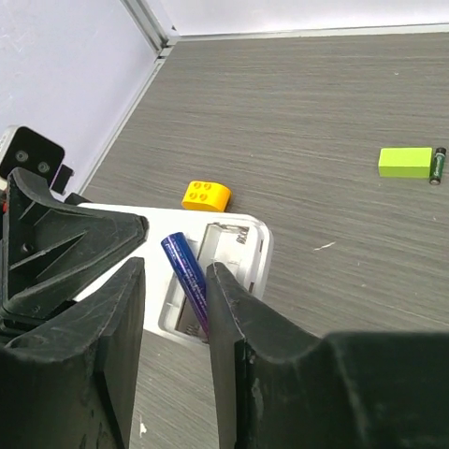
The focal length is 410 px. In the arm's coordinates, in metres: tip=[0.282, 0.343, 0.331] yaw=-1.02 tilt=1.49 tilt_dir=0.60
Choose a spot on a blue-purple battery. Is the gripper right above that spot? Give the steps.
Blue-purple battery: pixel (181, 257)
Where the gripper would land: (186, 281)
Offset right in the image ≈ 0.002 m
Offset up in the image ≈ 0.007 m
Image right, in the arm's axes = (cos(yaw), sin(yaw)) = (cos(-1.02), sin(-1.02)) = (0.523, -0.852)
Image up, in the arm's axes = (-sin(yaw), cos(yaw)) = (0.852, 0.523)
Move = offset right · image right + offset up · image up = 0.002 · (0.523, -0.852) + 0.007 · (0.852, 0.523) = (0.007, 0.002) m
Target = tip + move = (0.282, 0.343) + (0.007, 0.002) = (0.289, 0.345) m
Distance to move = √(0.007² + 0.002²) = 0.007 m
Lined up (within 0.02 m)? 0.007 < 0.02, so yes
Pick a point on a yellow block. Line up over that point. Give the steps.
Yellow block: pixel (206, 196)
Where the gripper would land: (186, 281)
Offset right in the image ≈ -0.104 m (measured in the arm's xy plane; from this camera angle, the point appears right of the landing spot)
Offset up in the image ≈ 0.255 m
Image right, in the arm's axes = (cos(yaw), sin(yaw)) = (cos(-1.02), sin(-1.02)) = (0.523, -0.852)
Image up, in the arm's axes = (-sin(yaw), cos(yaw)) = (0.852, 0.523)
Move = offset right · image right + offset up · image up = -0.104 · (0.523, -0.852) + 0.255 · (0.852, 0.523) = (0.163, 0.222) m
Target = tip + move = (0.282, 0.343) + (0.163, 0.222) = (0.445, 0.565) m
Distance to move = √(0.163² + 0.222²) = 0.275 m
Lined up already (within 0.02 m)? 0.275 ≥ 0.02, so no
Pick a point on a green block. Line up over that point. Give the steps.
Green block: pixel (404, 163)
Where the gripper would land: (186, 281)
Offset right in the image ≈ 0.123 m
Offset up in the image ≈ 0.232 m
Image right, in the arm's axes = (cos(yaw), sin(yaw)) = (cos(-1.02), sin(-1.02)) = (0.523, -0.852)
Image up, in the arm's axes = (-sin(yaw), cos(yaw)) = (0.852, 0.523)
Move = offset right · image right + offset up · image up = 0.123 · (0.523, -0.852) + 0.232 · (0.852, 0.523) = (0.262, 0.017) m
Target = tip + move = (0.282, 0.343) + (0.262, 0.017) = (0.544, 0.360) m
Distance to move = √(0.262² + 0.017²) = 0.263 m
Lined up already (within 0.02 m)? 0.263 ≥ 0.02, so no
